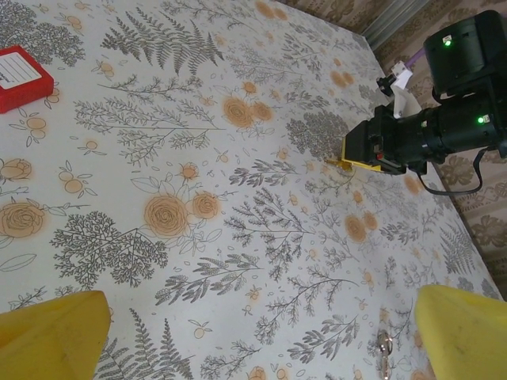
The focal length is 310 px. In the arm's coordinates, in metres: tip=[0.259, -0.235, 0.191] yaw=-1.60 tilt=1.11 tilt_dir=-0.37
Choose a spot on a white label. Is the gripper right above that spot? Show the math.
White label: pixel (17, 71)
Going straight down, the gripper lands at: (125, 347)
Gap right in the picture ≈ -0.126 m
Gap up in the picture ≈ 0.186 m
Picture right, in the arm's axes = (cos(yaw), sin(yaw)) = (cos(-1.60), sin(-1.60)) = (-0.029, -1.000)
Picture up, in the arm's axes = (-sin(yaw), cos(yaw)) = (1.000, -0.029)
Move = gap right * picture right + gap up * picture up = -0.126 * (-0.029, -1.000) + 0.186 * (1.000, -0.029) = (0.190, 0.121) m
Goal = tip + move = (0.259, -0.235) + (0.190, 0.121) = (0.449, -0.114) m
Distance to move = sqrt(0.190^2 + 0.121^2) = 0.225 m
Lined up (within 0.02 m)? 0.225 >= 0.02, so no
